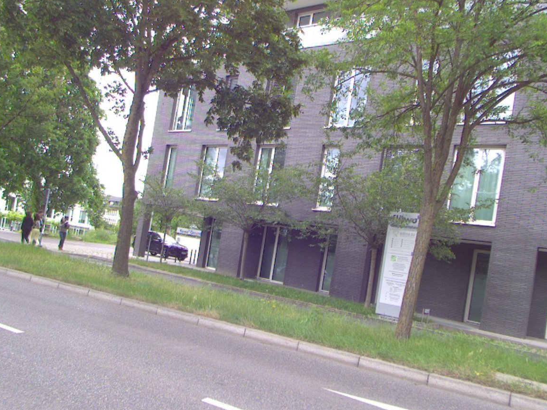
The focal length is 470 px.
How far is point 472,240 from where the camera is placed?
16811 millimetres

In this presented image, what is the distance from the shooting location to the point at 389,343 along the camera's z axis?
7.55m

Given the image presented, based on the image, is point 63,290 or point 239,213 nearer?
point 63,290

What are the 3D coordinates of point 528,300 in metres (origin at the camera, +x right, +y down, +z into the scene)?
(8.18, 2.98, 15.26)

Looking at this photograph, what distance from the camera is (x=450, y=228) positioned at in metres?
13.9

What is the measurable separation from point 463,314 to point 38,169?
103ft

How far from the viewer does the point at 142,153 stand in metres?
12.3

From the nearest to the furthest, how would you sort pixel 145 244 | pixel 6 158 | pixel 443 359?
pixel 443 359 < pixel 145 244 < pixel 6 158

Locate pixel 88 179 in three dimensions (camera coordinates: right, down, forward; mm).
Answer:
(-14851, -1963, 37528)

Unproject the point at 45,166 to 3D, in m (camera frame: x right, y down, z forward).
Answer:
(-16.39, -2.62, 33.54)

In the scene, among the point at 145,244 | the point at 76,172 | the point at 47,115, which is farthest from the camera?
the point at 76,172

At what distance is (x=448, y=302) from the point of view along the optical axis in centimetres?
1792

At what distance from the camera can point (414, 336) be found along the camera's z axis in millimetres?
8061

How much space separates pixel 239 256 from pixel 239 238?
32.3 inches

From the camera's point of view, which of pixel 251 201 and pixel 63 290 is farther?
pixel 251 201

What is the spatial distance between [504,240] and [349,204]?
17.6 feet

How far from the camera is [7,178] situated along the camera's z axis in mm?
31175

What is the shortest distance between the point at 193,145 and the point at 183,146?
2.24ft

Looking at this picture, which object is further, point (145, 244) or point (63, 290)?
point (145, 244)

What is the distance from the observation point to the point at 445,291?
18.0 m

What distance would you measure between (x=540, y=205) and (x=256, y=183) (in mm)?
9766

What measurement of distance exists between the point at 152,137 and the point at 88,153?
11283 mm

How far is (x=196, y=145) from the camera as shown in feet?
81.3
